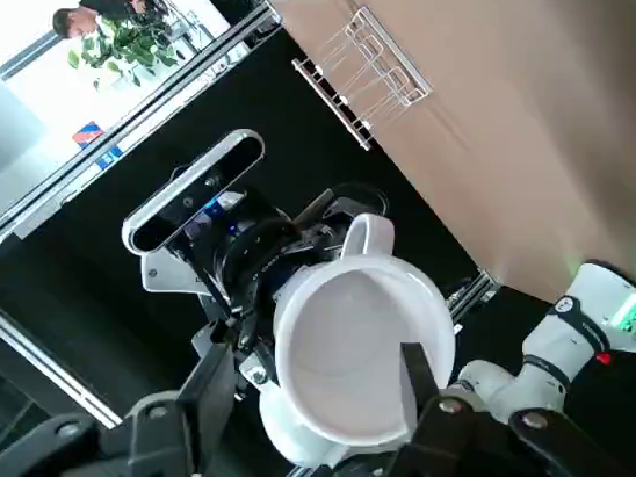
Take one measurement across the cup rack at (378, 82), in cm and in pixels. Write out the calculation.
Actual size: about 26.3 cm
Edges: (332, 39), (397, 118)
Apparent size = sqrt((397 - 332)^2 + (118 - 39)^2) = 102 px
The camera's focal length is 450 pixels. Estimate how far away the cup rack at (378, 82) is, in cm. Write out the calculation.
Distance = focal length * actual size / apparent size = 450 * 26.3 / 102 = 116.0 cm
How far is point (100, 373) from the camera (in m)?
1.291
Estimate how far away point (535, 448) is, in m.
0.089
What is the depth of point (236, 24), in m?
1.474
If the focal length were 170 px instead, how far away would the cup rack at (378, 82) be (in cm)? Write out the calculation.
Distance = focal length * actual size / apparent size = 170 * 26.3 / 102 = 43.8 cm
